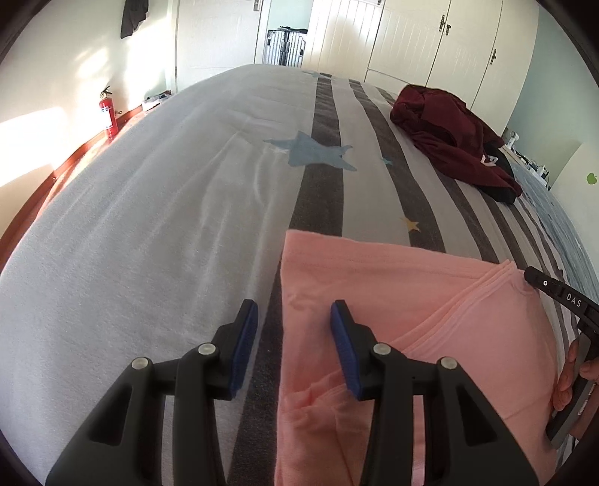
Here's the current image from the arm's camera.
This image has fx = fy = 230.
straight-line distance the spot at x=431, y=405 to the spot at x=458, y=224 (centimetres):
22.1
sensor-to-spot at x=429, y=220 distance (centimetres):
20.0
3D dist the spot at x=153, y=144 to the spot at x=426, y=375 (centimetres):
31.9
farther of the spot at x=153, y=144 and the spot at x=147, y=224:
spot at x=153, y=144
depth offset the spot at x=458, y=224 relative to the spot at x=426, y=375 (centimetres):
14.6
the spot at x=440, y=313/the spot at x=431, y=405 closer to camera:
spot at x=431, y=405
Distance (the spot at x=147, y=224, the spot at x=440, y=313) (centimetres):
22.4
